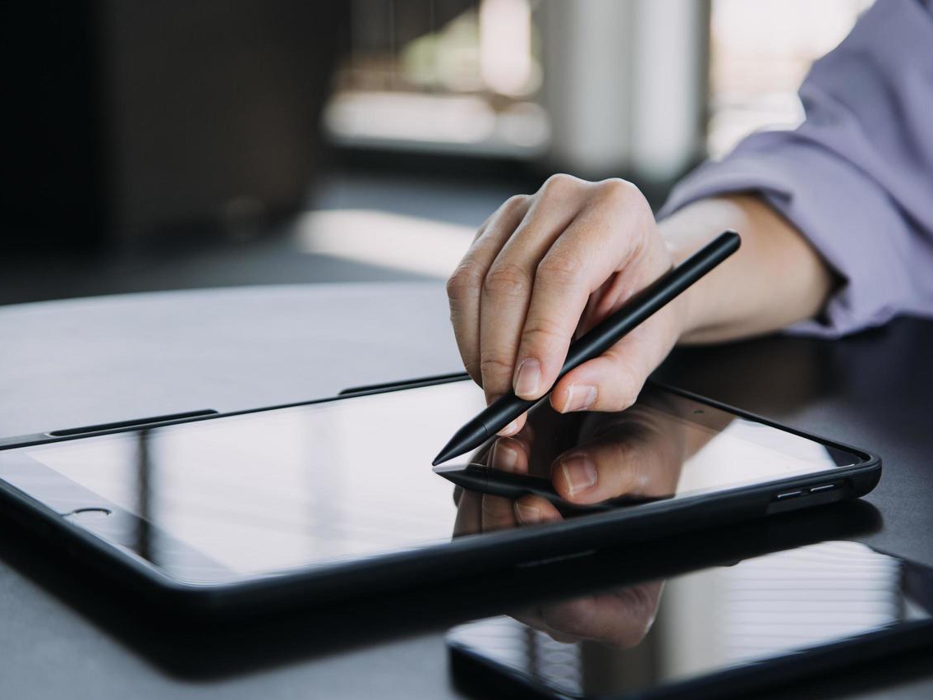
Input: Determine the physical width of the black stylus pen at 597,341.
Output: 0.008 metres
Input: Determine the distance from the black stylus pen at 597,341 to the tablet at 391,493.
Output: 0.110 metres
